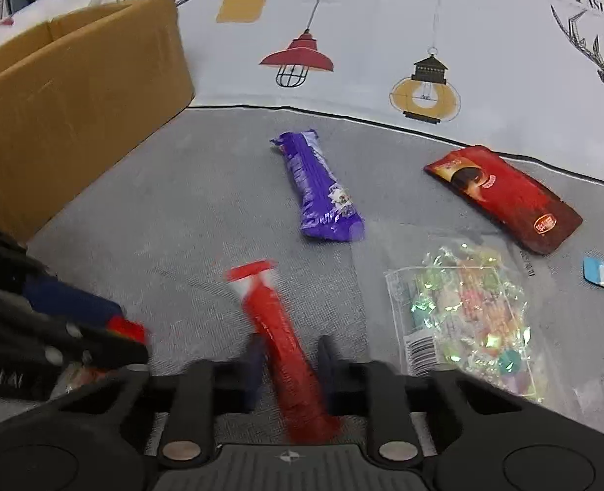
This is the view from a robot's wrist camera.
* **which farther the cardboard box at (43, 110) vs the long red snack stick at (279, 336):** the cardboard box
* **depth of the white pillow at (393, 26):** 13 in
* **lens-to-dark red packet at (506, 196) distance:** 9 in
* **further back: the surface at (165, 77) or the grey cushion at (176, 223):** the surface at (165, 77)
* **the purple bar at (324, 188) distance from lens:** 9 in
